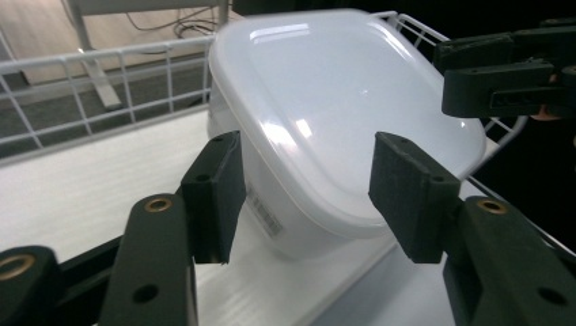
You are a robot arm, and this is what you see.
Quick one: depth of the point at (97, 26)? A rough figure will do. About 170 cm
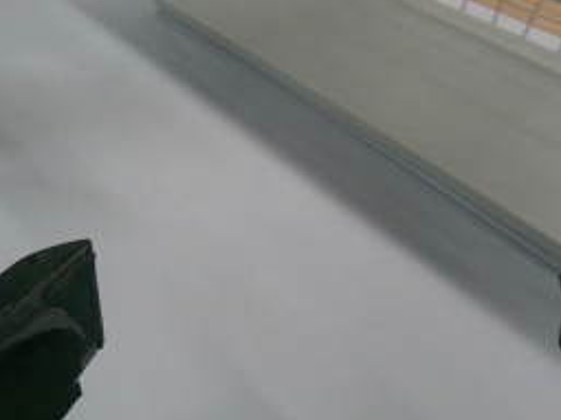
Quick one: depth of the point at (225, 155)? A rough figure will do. About 28 cm
